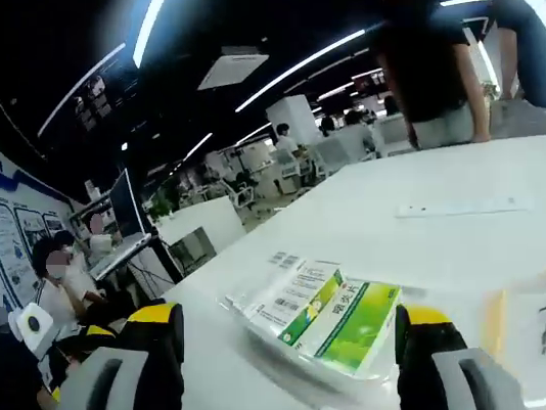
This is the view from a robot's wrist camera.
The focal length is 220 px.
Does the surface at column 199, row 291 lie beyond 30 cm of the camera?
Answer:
yes
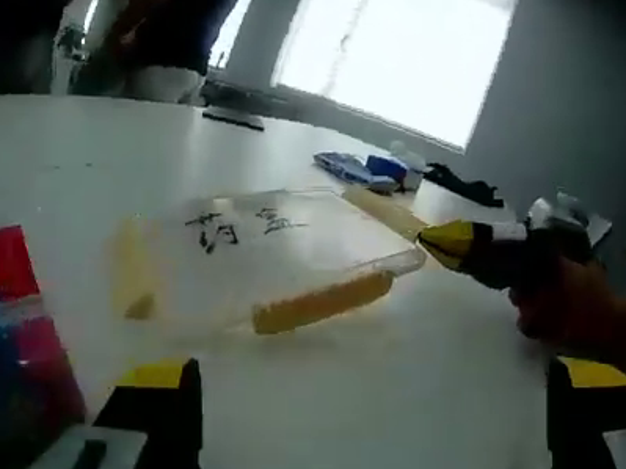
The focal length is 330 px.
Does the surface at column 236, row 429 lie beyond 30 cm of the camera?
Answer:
no
